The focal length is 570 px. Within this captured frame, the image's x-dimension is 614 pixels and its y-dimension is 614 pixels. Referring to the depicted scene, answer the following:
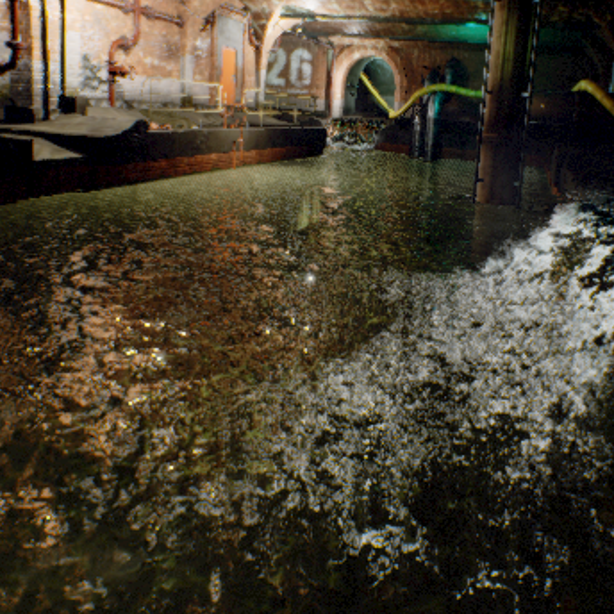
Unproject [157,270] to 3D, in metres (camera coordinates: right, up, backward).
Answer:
(-3.77, 1.07, -15.50)

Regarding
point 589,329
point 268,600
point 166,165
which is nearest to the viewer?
point 589,329

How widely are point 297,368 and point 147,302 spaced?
4234mm

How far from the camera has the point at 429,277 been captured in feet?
71.5

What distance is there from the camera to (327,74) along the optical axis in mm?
30902

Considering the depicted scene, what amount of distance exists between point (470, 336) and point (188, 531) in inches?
333

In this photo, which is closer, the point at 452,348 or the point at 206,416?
the point at 206,416

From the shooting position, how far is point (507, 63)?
12228 millimetres

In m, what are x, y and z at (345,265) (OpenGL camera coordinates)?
(1.60, 1.76, -22.69)

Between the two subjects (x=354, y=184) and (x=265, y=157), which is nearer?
(x=265, y=157)

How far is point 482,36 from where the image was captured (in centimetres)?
2271

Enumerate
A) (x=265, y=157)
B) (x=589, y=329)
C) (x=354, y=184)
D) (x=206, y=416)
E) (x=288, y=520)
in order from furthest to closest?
(x=354, y=184) > (x=265, y=157) > (x=206, y=416) > (x=288, y=520) > (x=589, y=329)

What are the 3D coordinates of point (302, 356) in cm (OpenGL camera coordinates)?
(-2, -112, -1490)

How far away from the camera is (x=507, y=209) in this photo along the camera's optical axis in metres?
13.4

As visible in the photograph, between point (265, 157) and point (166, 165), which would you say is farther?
point (265, 157)

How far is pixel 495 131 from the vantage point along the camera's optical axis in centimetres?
1287

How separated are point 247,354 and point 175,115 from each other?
25.7ft

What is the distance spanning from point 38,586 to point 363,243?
1937cm

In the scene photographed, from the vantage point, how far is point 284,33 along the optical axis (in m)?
24.1

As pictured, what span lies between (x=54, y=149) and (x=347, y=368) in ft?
26.4

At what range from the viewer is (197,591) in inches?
329

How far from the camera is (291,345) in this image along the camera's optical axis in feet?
51.4

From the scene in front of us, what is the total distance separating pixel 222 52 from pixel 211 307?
9.75 metres
